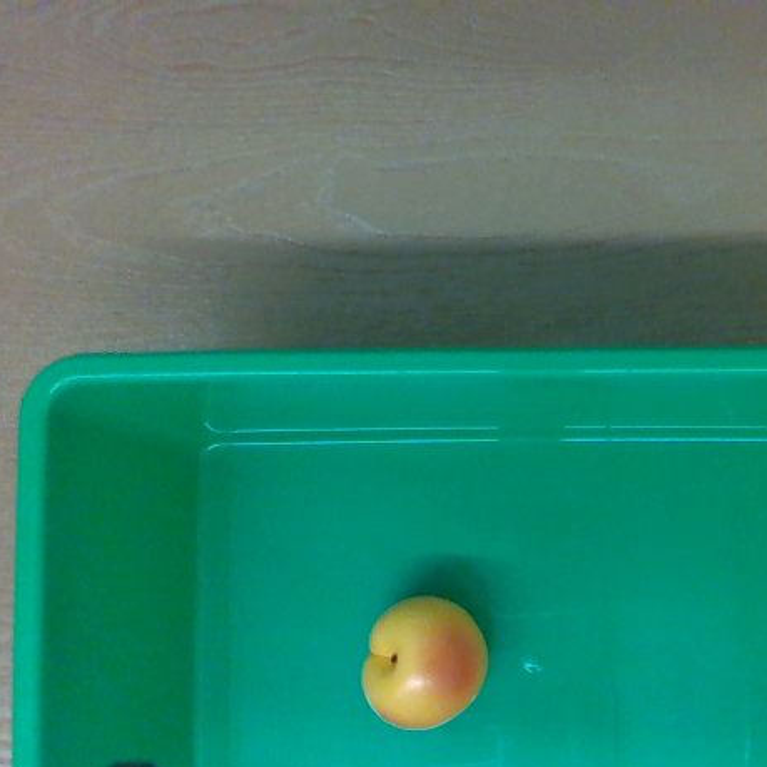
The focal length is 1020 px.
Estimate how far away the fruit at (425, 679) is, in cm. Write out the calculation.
True span ≈ 6.0 cm
Edge pixels: (425, 597), (425, 729)
Span in the image = 729 - 597 = 132 px
Distance from the camera = focal length · true span / span in the image = 1020 · 6.0 / 132 = 46.4 cm
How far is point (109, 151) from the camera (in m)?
0.54
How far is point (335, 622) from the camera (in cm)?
52.5
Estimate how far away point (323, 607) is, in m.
0.53
